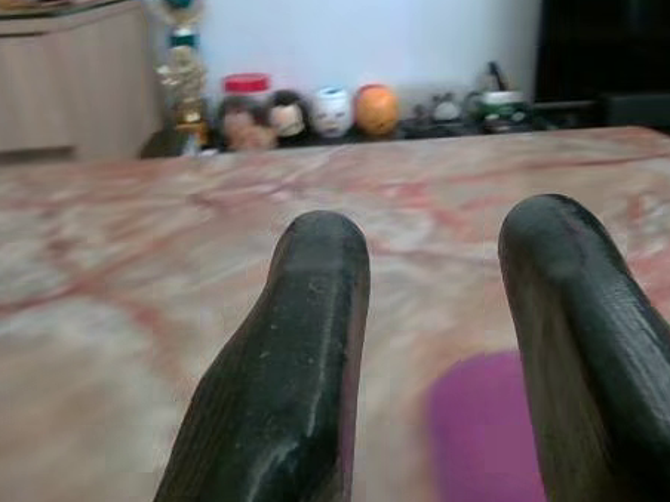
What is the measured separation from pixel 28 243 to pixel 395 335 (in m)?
0.360

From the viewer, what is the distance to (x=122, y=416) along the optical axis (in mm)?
349

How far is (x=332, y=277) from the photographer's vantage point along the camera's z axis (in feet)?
0.270

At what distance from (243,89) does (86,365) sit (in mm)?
998

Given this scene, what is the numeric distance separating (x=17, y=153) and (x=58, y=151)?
0.056 m

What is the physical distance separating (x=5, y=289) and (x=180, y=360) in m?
0.188

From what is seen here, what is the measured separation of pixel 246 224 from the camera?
57.8 cm

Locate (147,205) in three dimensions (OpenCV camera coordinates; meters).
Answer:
(-0.191, -0.048, 0.640)

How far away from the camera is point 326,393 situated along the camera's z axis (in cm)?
6.3

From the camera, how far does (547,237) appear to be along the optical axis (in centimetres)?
9.2

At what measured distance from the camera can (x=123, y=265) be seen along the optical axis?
516mm

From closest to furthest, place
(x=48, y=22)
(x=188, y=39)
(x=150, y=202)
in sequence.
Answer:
1. (x=150, y=202)
2. (x=48, y=22)
3. (x=188, y=39)

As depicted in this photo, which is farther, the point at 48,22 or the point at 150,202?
the point at 48,22

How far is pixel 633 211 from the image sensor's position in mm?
543

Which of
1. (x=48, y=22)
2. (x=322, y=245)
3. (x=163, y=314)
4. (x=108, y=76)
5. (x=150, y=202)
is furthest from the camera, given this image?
(x=108, y=76)

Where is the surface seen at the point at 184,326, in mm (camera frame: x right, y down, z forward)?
(-101, 51, 424)

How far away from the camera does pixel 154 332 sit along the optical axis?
1.382 ft

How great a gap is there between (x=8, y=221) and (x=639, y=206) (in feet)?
1.993

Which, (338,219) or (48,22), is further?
(48,22)

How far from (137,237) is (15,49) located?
44.9 centimetres

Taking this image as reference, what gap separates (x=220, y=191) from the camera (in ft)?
2.180

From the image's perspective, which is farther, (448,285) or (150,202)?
(150,202)

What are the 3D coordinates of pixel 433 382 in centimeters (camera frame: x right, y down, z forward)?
(5.6, 7.5, 34.6)
